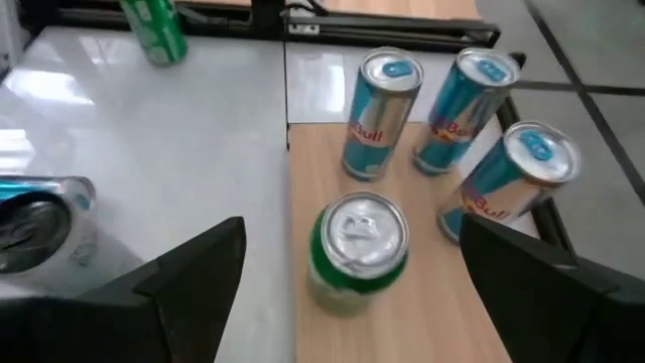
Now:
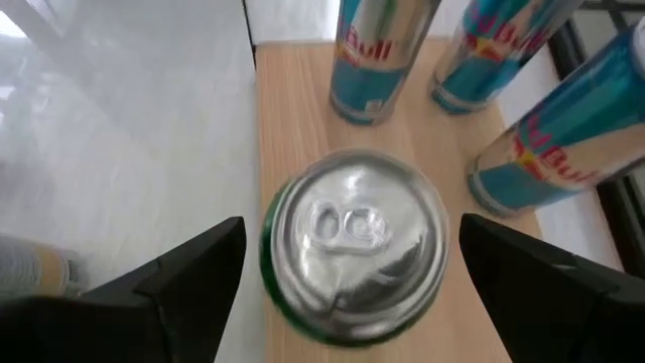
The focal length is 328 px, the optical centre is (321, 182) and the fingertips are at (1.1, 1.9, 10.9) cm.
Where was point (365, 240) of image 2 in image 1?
[367, 235]
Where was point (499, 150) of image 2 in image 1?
[454, 199]
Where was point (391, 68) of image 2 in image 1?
[383, 145]
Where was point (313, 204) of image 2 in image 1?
[342, 216]
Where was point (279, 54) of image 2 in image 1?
[306, 131]
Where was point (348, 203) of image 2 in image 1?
[359, 216]
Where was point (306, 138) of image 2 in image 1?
[325, 190]
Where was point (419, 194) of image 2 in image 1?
[396, 216]
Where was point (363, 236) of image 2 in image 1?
[366, 230]
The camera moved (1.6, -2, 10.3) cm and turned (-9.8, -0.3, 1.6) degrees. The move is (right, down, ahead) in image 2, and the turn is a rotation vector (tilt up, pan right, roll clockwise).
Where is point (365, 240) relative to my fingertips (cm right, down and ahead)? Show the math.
Match in image 1: (367, 235)
Lens distortion: small
With the camera's turn undone = (367, 235) rotated by (9.8, 0.3, -1.6) degrees = (369, 177)
Parallax in y = 177 − 240 = -63 px
Pixels from centre = 177 − 182 = -5 px
Depth = (focal length × move down − pixels from centre × move ahead) / parallax = (328 × (-2) − (-5) × 10.3) / (-63) = (-656 − (-51.5)) / (-63) = -604.5 / (-63) = 9.6 cm
Right of the camera = (x − centre x) × depth / focal length = (365 − 321) × 9.6 / 328 = 1.3 cm
Down from the camera = (y − centre y) × depth / focal length = (240 − 182) × 9.6 / 328 = 1.7 cm
Offset = (right, down, depth) − fingertips = (1.3, 1.7, 9.6) − (1.1, 1.9, 10.9) = (0.2, -0.2, -1.3) cm
Would closing now pinch that exact spot? yes
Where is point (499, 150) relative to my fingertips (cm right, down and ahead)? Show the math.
Match in image 1: (454, 199)
Lens distortion: small
With the camera's turn undone = (454, 199) rotated by (9.8, 0.3, -1.6) degrees = (457, 139)
Parallax in x = 457 − 499 = -42 px
Pixels from centre = 457 − 321 = 136 px
Depth = (focal length × move right − pixels from centre × move ahead) / parallax = (328 × 1.6 − 136 × 10.3) / (-42) = (524.8 − 1400.8) / (-42) = -876 / (-42) = 20.9 cm
Right of the camera = (x − centre x) × depth / focal length = (499 − 321) × 20.9 / 328 = 11.3 cm
Down from the camera = (y − centre y) × depth / focal length = (150 − 182) × 20.9 / 328 = -2.0 cm
Offset = (right, down, depth) − fingertips = (11.3, -2.0, 20.9) − (1.1, 1.9, 10.9) = (10.2, -3.9, 10.0) cm
Would closing now pinch that exact spot? no
